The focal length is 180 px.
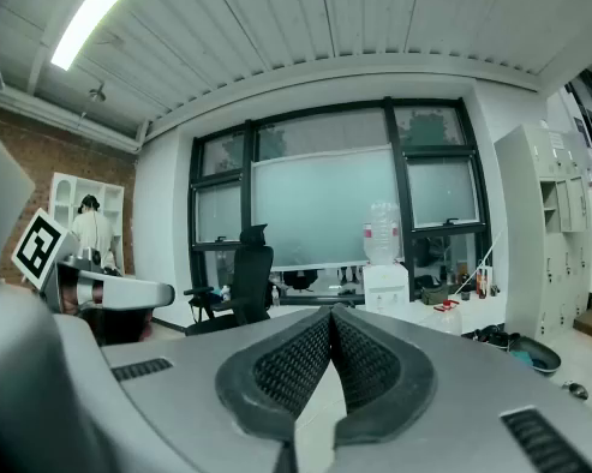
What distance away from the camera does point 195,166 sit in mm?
2391

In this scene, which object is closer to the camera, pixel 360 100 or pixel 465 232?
pixel 465 232

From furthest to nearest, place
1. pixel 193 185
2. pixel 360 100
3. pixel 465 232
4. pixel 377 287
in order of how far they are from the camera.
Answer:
pixel 193 185 > pixel 360 100 > pixel 465 232 > pixel 377 287

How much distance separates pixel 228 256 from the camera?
231.5 cm

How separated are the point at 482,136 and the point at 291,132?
7.267 feet

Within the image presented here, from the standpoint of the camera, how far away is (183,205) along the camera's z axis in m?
2.265

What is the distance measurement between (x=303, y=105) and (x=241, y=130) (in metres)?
0.878

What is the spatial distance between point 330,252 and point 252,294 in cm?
91.5

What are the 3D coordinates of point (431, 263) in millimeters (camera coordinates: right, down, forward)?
(1484, 338, 1667)

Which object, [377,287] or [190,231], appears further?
[190,231]

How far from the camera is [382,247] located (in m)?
1.155

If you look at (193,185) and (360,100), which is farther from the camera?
(193,185)

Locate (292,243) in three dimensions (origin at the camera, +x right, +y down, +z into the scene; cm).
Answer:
(-4.1, 7.3, 201.1)

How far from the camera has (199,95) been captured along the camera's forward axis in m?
1.872

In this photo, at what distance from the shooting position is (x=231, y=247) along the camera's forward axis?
2.173 m

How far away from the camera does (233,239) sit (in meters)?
2.206

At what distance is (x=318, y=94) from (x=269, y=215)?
58.35 inches

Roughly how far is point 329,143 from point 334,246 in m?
1.168

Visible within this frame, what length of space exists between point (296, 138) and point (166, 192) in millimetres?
1796

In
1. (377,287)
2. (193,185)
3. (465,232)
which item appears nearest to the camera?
(377,287)

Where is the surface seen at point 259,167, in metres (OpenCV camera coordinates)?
(-0.454, -0.823, 2.117)

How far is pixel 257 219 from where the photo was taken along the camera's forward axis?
213.3cm

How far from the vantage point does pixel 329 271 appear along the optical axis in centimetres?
193.6
